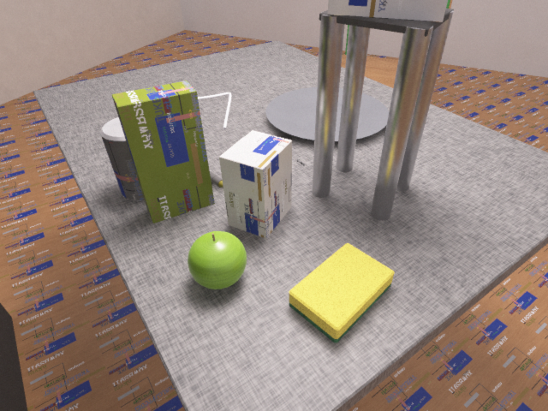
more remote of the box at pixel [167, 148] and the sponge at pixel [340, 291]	box
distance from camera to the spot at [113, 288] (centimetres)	130
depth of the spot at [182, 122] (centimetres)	47
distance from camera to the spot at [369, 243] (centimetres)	49
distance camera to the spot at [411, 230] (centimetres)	51
